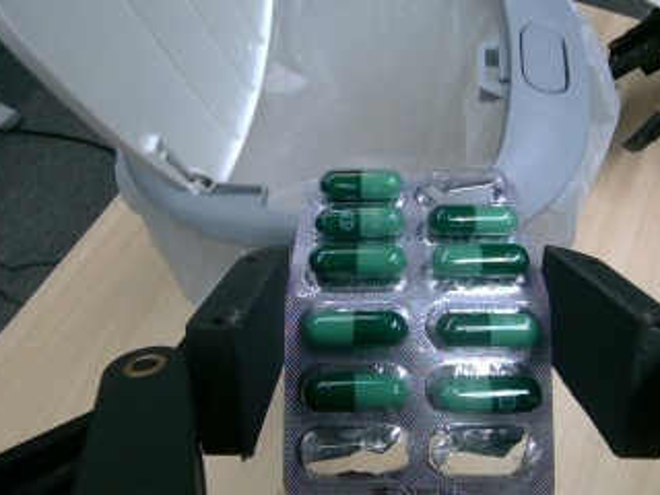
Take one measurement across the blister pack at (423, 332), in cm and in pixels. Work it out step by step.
Physical size ≈ 5.1 cm
Endpoints: (285, 332), (547, 332)
Apparent size = 547 − 285 = 262 px
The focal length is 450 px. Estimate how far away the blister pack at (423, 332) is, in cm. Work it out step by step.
Depth = focal length × physical size / apparent size = 450 × 5.1 / 262 = 8.8 cm
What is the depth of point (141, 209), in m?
0.207
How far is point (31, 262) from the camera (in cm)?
120.7
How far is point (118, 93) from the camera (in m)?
0.143
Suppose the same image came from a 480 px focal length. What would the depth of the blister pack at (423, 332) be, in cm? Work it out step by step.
Depth = focal length × physical size / apparent size = 480 × 5.1 / 262 = 9.3 cm
